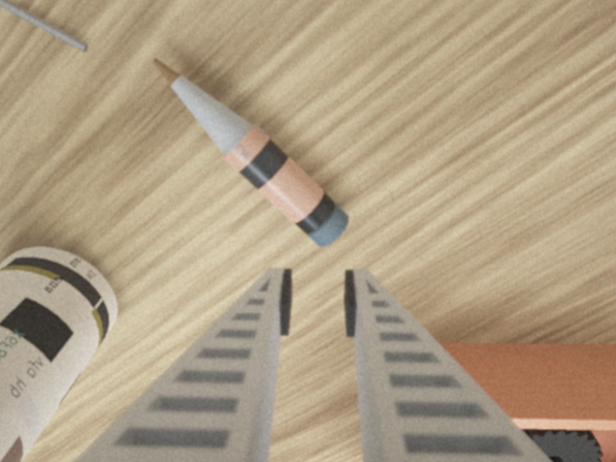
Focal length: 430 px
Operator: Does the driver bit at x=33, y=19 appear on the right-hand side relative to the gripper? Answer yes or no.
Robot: No
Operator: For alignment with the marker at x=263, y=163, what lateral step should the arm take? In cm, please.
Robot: 1.9 centimeters to the left
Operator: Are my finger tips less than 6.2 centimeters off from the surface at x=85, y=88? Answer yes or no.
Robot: No
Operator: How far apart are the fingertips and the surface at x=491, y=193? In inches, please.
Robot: Approx. 3.2 inches
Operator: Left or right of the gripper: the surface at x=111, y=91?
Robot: Left
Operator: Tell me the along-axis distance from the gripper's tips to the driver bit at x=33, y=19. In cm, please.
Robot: Approx. 4.7 centimeters
